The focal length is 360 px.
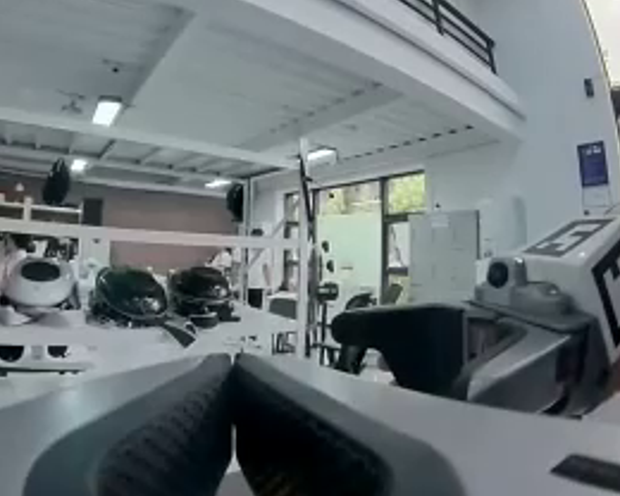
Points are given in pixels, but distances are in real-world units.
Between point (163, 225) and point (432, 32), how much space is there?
443.1 centimetres

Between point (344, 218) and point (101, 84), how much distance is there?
4359 millimetres

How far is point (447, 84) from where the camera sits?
109.50 inches

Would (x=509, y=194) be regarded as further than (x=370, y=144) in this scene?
No

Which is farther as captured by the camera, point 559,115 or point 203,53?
point 559,115

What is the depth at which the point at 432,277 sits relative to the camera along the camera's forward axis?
447.9 centimetres

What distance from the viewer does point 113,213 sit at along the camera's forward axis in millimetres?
4705

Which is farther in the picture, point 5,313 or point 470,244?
point 470,244

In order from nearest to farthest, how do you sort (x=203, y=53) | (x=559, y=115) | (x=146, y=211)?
(x=203, y=53) → (x=559, y=115) → (x=146, y=211)

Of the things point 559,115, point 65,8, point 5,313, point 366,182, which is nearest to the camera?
point 5,313

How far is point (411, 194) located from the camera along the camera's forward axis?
5.368 metres

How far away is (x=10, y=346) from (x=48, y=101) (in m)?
2.652

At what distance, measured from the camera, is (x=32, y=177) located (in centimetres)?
457.5

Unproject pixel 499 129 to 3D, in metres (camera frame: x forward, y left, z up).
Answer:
(3.633, -2.061, 1.171)

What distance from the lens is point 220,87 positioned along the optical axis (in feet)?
9.790

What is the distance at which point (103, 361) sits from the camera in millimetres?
2040

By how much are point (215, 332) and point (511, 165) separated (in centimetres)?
395.9

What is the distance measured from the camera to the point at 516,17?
12.424ft

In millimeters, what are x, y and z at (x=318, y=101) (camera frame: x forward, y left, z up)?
(3447, -120, 1457)

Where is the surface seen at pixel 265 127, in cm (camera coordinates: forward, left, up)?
(420.3, 50.9, 146.0)

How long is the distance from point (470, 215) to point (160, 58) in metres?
3.651

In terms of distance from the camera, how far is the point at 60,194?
1.542m

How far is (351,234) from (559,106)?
11.489 feet
